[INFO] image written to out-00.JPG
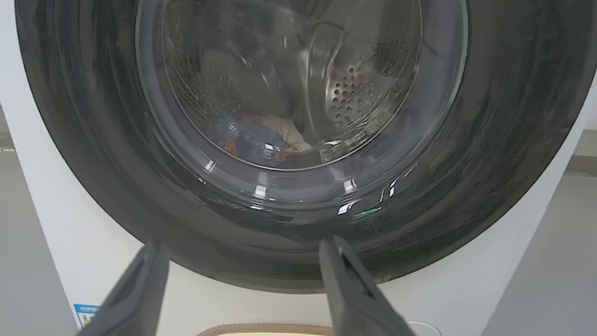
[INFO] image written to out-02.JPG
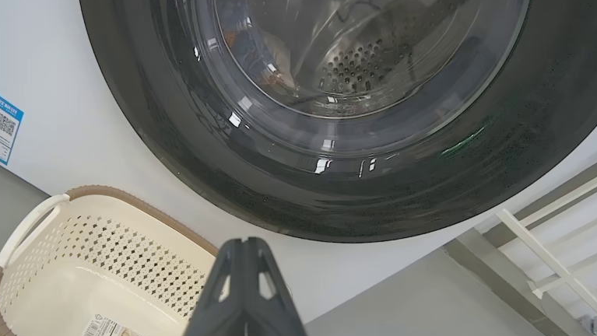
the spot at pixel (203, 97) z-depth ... 37 cm
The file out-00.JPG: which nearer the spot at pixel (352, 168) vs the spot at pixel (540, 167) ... the spot at pixel (540, 167)
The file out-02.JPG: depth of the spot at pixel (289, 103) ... 41 cm
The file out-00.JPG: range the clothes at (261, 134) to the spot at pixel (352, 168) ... 10 cm
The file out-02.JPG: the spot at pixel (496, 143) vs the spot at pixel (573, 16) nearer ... the spot at pixel (573, 16)
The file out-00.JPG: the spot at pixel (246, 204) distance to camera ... 40 cm
